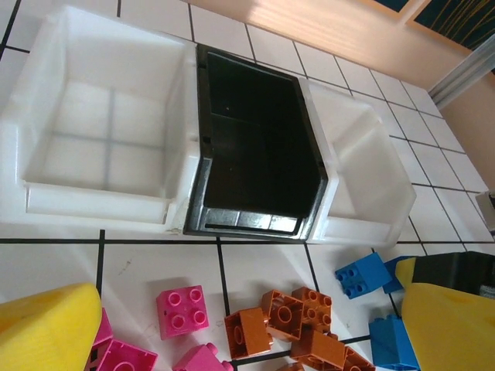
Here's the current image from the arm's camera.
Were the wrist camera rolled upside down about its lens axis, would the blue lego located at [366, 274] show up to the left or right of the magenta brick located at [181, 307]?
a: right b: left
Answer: b
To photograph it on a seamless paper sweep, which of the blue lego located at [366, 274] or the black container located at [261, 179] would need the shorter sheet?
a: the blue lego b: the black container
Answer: a
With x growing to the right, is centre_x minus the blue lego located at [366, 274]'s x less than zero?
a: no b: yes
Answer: b
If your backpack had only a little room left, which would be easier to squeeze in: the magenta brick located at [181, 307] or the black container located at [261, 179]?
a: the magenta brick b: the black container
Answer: a
